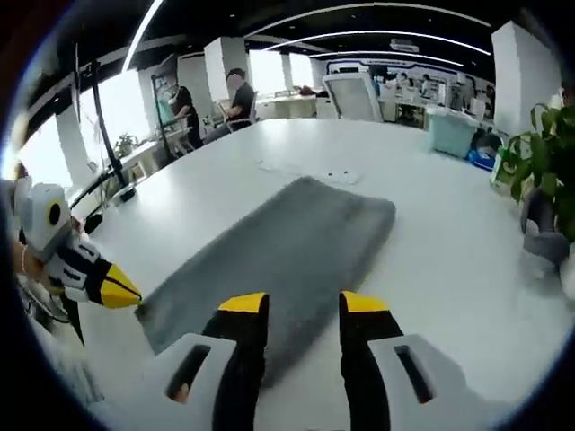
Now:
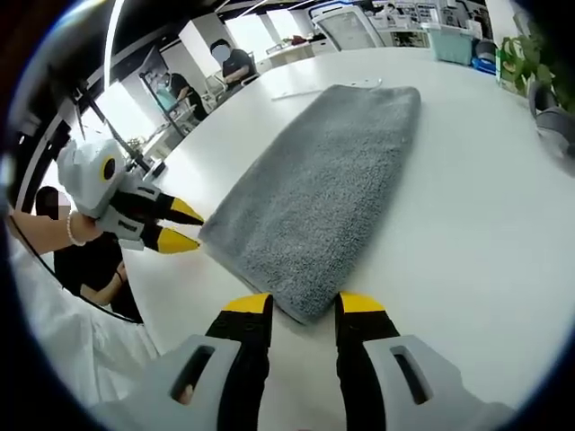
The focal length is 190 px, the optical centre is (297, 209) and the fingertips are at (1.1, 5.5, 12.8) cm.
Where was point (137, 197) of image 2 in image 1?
[78, 256]
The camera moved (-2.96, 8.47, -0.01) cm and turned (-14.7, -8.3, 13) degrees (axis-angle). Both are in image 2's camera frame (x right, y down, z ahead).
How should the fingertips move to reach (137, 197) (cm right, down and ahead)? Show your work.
Match in image 1: (78, 256)
Lens distortion: too large to triangulate
Estimated depth ≈ 17.0 cm
Right of the camera ≈ -19.4 cm
Down from the camera ≈ -1.4 cm
Offset = (right, down, depth) − fingertips = (-19.4, -1.4, 17.0) − (1.1, 5.5, 12.8) = (-20.5, -6.9, 4.2) cm
Between the fingers? no
